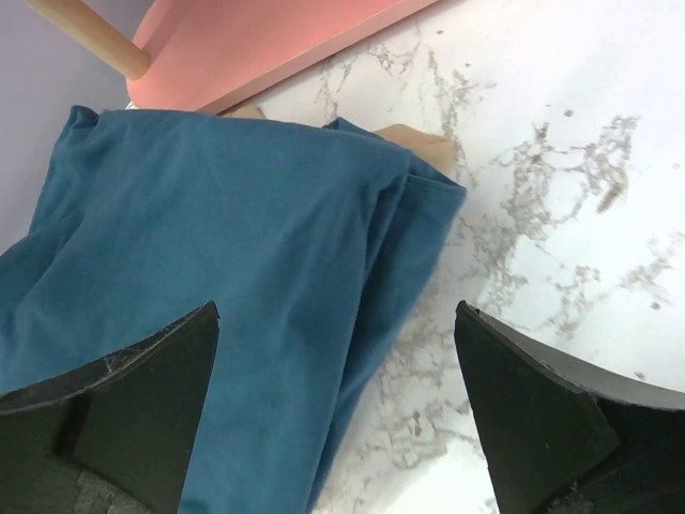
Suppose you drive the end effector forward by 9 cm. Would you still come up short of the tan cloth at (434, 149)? yes
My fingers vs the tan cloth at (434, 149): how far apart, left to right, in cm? Maybe 6.4 cm to the right.
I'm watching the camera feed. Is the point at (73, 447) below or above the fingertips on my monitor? In the image, the point at (73, 447) is below the fingertips.
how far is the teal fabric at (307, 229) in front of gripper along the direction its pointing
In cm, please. Roughly 4.9 cm.
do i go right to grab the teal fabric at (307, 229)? no
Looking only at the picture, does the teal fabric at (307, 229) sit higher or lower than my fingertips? In the picture, the teal fabric at (307, 229) appears higher than the fingertips.
